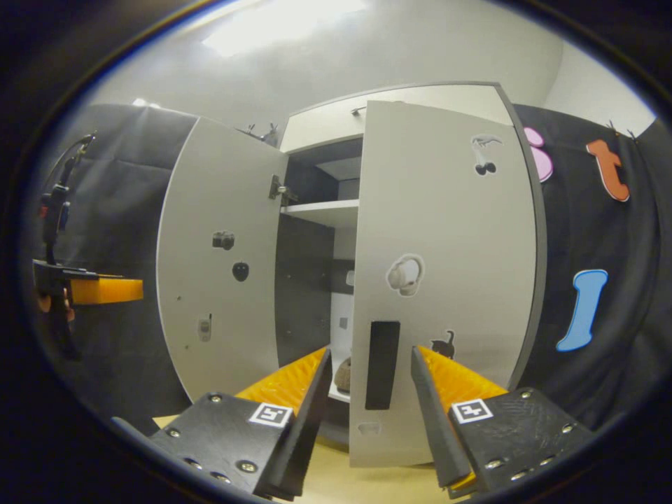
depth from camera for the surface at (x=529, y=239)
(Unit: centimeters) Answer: around 21.1 cm
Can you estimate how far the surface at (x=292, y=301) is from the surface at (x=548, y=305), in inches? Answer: around 27.5 in
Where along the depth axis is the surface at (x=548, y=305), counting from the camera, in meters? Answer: around 0.395 m
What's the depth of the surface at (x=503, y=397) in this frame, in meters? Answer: around 0.054 m
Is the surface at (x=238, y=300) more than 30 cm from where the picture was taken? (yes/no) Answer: yes
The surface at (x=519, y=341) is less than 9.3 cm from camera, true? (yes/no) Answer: no
